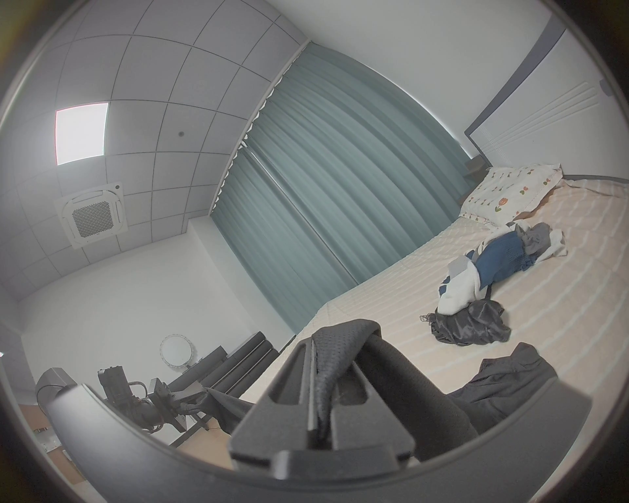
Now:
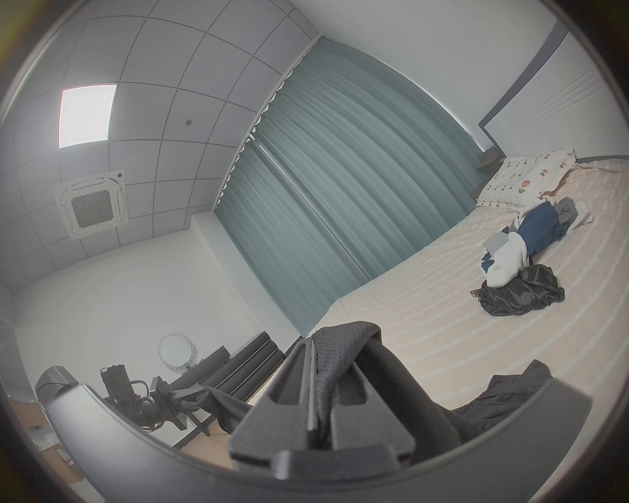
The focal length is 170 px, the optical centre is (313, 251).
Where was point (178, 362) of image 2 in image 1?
[178, 362]
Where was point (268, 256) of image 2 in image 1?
[262, 260]
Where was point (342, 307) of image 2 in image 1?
[328, 312]
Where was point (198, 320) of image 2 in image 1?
[197, 321]
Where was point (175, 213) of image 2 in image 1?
[172, 219]
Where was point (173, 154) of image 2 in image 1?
[167, 164]
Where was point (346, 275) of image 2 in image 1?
[335, 279]
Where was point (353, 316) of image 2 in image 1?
[334, 321]
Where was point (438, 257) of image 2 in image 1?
[413, 269]
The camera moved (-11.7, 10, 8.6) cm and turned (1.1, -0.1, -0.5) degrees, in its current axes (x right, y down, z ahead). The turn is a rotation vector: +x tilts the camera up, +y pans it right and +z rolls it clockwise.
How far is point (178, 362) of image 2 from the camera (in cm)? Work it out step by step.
Same point in image 1: (178, 362)
Lens distortion: too large to triangulate
Depth by eye ≈ 163.2 cm
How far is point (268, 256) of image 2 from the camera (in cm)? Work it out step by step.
Same point in image 1: (262, 260)
Lens distortion: small
With the camera's turn undone = (262, 260) rotated by (-1.1, 0.1, 0.5) degrees = (262, 263)
Parallax in y = 263 - 256 = 7 px, too small to triangulate
Depth by eye ≈ 258.5 cm
